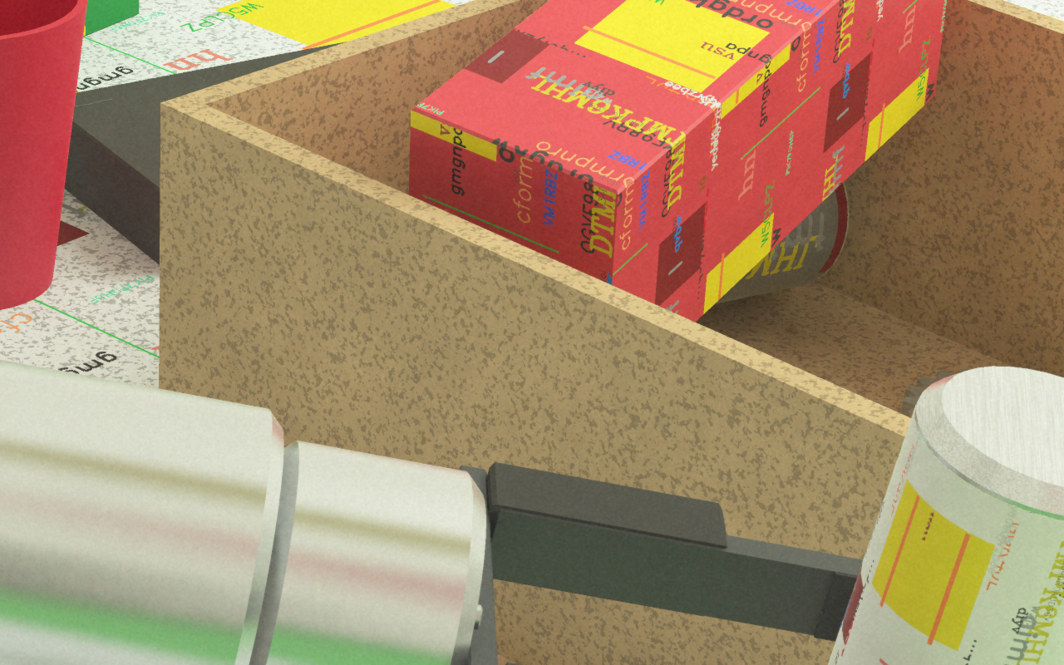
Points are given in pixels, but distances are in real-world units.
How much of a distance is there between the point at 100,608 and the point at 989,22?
538mm

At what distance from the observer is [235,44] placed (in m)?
1.433

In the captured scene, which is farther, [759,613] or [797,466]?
[797,466]

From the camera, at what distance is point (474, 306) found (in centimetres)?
99.7

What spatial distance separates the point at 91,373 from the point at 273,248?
14.8 centimetres

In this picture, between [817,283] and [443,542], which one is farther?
[817,283]

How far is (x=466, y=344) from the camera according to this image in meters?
1.004

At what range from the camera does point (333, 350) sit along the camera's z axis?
104.4 cm

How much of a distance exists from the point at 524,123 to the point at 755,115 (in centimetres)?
7.5

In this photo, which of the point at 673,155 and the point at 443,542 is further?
the point at 673,155

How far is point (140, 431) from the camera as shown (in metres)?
0.717

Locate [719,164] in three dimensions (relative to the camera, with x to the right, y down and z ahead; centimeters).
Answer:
(5.3, -4.7, 104.5)

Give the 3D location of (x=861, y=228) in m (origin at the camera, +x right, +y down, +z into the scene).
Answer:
(0.109, -0.035, 1.233)

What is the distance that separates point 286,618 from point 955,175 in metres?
0.527

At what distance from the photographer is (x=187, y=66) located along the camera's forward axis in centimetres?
141.0

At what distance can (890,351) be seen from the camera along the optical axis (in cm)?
121.1

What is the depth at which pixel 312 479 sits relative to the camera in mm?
726
